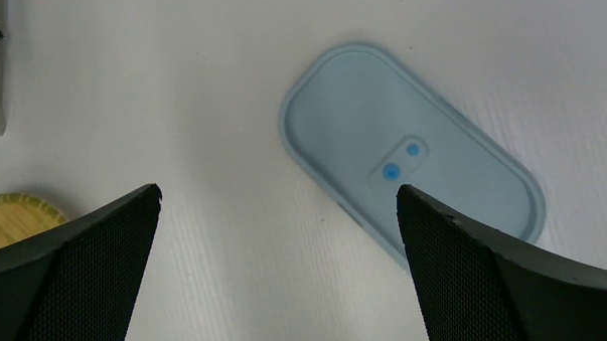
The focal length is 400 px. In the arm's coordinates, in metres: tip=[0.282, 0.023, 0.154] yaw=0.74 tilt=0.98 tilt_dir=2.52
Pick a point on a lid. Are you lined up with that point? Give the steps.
Lid: at (411, 143)
Going straight down, the gripper lands at: (334, 178)
Gap right in the image ≈ 0.053 m
Gap up in the image ≈ 0.024 m
Image right, in the arm's axes = (cos(yaw), sin(yaw)) = (cos(0.74), sin(0.74)) = (0.738, 0.674)
Image up, in the arm's axes = (-sin(yaw), cos(yaw)) = (-0.674, 0.738)
Move = gap right × image right + gap up × image up = 0.053 × (0.738, 0.674) + 0.024 × (-0.674, 0.738) = (0.023, 0.053) m
Goal = tip + move = (0.282, 0.023) + (0.023, 0.053) = (0.305, 0.076) m
Distance to move = √(0.023² + 0.053²) = 0.058 m
Lined up (within 0.02 m)? 0.058 ≥ 0.02, so no
